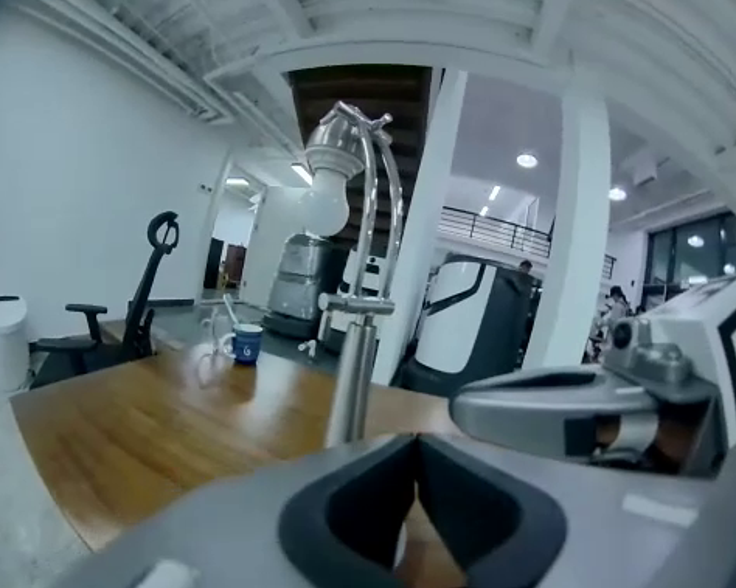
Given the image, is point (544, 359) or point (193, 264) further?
point (193, 264)

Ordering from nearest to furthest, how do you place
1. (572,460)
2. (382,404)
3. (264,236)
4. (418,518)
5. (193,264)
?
(572,460) → (418,518) → (382,404) → (193,264) → (264,236)

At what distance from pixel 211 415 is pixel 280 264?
2168 mm

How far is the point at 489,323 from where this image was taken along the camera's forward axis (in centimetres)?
127.1

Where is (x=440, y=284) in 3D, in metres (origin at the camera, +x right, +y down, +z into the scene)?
(0.484, -0.068, 1.526)

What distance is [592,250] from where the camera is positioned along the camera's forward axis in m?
0.776

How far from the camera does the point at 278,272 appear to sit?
7.736 ft

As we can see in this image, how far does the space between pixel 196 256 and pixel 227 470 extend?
314.0 centimetres

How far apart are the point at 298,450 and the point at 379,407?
0.735 feet

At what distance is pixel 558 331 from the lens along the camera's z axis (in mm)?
823

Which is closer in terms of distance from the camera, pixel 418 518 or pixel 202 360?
pixel 418 518

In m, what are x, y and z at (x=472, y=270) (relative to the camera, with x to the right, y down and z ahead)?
(0.643, -0.154, 1.353)

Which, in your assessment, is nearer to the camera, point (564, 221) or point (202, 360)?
point (202, 360)

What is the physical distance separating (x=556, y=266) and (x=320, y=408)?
3.852 ft

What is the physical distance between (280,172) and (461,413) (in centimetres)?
422.3

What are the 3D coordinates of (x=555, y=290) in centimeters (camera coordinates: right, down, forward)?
(86.9, -3.3, 88.6)

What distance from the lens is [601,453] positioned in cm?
6.0

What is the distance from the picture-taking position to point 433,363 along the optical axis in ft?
4.504

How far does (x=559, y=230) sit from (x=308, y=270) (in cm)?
202.8

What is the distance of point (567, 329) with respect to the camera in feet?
2.651

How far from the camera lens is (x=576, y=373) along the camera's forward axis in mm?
107

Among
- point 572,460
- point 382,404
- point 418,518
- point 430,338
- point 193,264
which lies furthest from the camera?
point 193,264

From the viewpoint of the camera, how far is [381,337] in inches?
49.52
